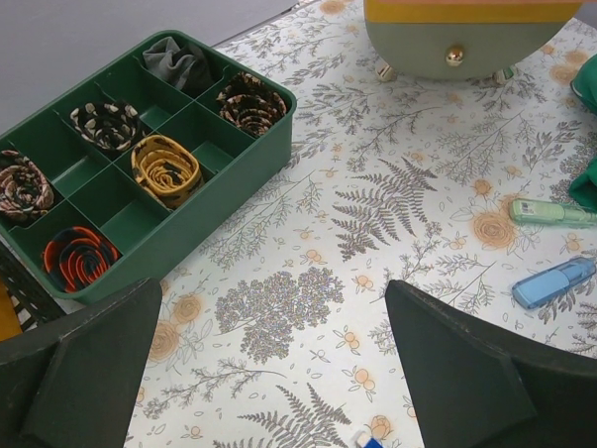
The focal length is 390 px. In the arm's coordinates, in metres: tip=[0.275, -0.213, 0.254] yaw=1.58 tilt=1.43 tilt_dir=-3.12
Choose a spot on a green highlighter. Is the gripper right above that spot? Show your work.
Green highlighter: pixel (536, 212)
Where the gripper would land: (289, 397)
Gap right in the image: about 0.260 m
Gap up in the image: about 0.176 m
Image right, in the arm's axes = (cos(yaw), sin(yaw)) = (cos(1.58), sin(1.58)) = (-0.009, 1.000)
Image up, in the arm's axes = (-sin(yaw), cos(yaw)) = (-1.000, -0.009)
Move = gap right * image right + gap up * image up = 0.260 * (-0.009, 1.000) + 0.176 * (-1.000, -0.009) = (-0.178, 0.258) m
Target = tip + move = (0.275, -0.213) + (-0.178, 0.258) = (0.097, 0.045) m
Length of the move = sqrt((-0.178)^2 + 0.258^2) = 0.313 m
Lined up (within 0.02 m)? 0.313 >= 0.02, so no
